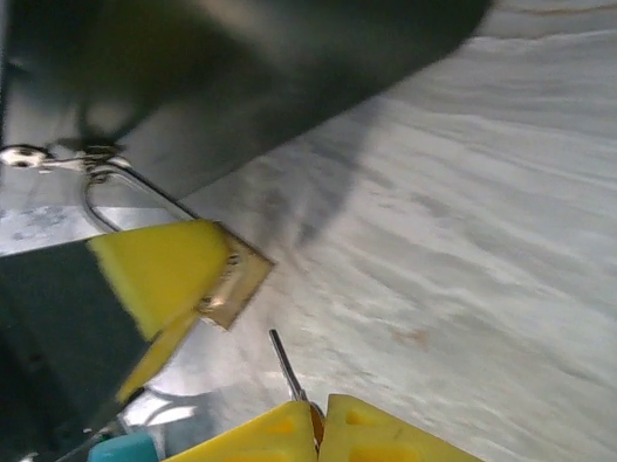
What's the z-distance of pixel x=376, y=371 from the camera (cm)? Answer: Pixel x=376, y=371 sits about 12.5 centimeters away.
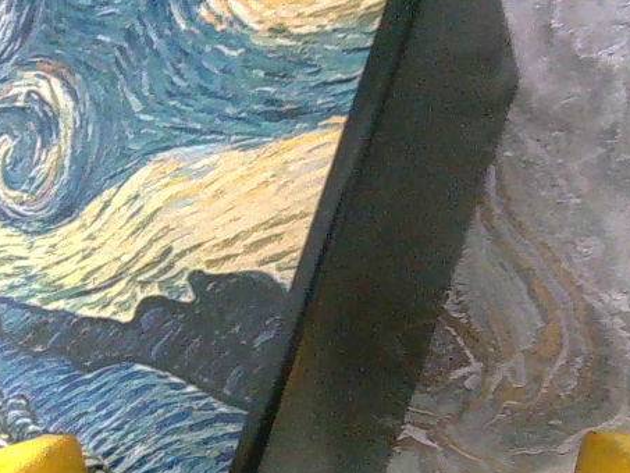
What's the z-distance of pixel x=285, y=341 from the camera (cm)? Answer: Pixel x=285, y=341 sits about 8.4 centimeters away.
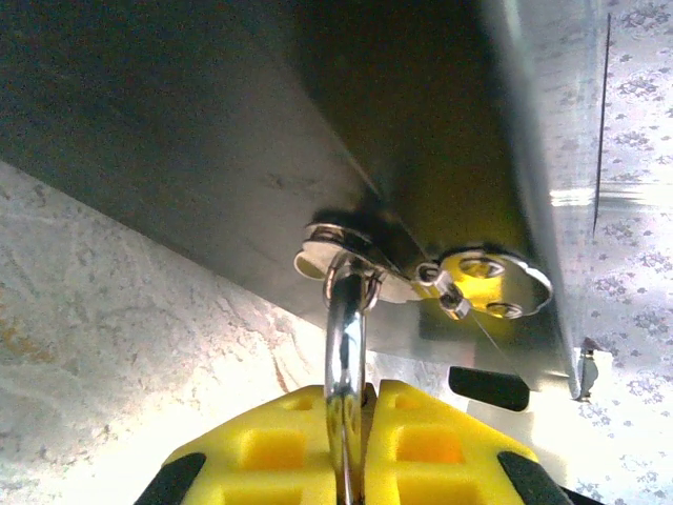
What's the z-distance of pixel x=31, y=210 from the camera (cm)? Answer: Pixel x=31, y=210 sits about 8.4 centimeters away.
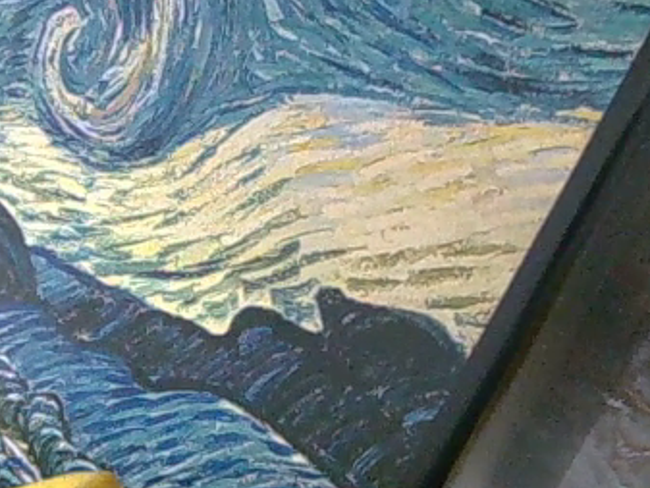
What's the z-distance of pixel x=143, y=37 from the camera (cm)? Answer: Pixel x=143, y=37 sits about 10.2 centimeters away.
